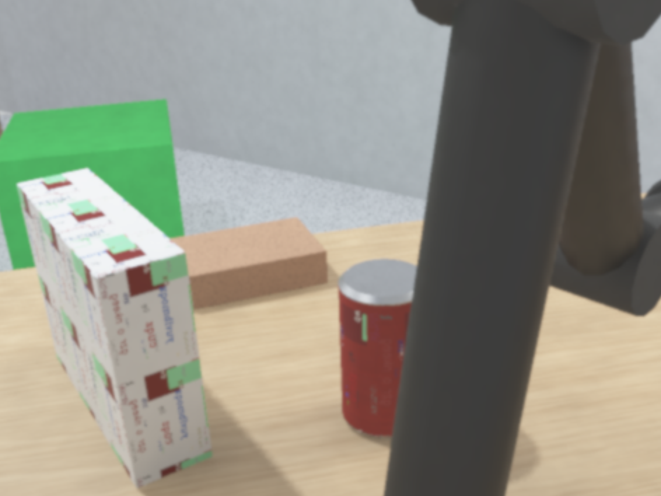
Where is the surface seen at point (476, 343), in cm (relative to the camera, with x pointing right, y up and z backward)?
(4.6, -3.0, -24.2)

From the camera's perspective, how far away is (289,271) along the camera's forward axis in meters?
0.780

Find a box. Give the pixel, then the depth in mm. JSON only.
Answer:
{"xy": [121, 321], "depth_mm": 480}

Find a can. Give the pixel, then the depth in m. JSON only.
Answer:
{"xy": [373, 341], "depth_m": 0.535}

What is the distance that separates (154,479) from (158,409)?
0.190 ft

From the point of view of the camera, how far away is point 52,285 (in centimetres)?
60.0

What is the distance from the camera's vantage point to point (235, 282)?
76.4 centimetres

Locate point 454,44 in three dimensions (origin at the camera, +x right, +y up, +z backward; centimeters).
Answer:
(3.7, 6.0, -23.1)

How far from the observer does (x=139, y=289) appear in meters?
0.479

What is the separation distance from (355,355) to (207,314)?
0.246m

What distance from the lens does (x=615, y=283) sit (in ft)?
1.350

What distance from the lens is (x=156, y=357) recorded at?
503mm

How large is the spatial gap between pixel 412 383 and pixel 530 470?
1.058 feet

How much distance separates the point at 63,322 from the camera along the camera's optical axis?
0.604 metres

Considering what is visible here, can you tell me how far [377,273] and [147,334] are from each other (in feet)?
0.549

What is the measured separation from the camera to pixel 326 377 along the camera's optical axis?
648 mm
